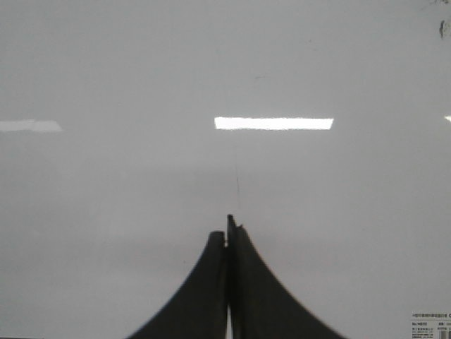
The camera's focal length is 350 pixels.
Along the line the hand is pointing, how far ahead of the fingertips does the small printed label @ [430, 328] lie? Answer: About 12.8 cm
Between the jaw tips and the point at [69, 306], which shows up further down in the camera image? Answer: The point at [69, 306]
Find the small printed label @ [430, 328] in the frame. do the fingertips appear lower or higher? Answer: Higher
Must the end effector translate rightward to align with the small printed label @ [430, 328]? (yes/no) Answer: Yes
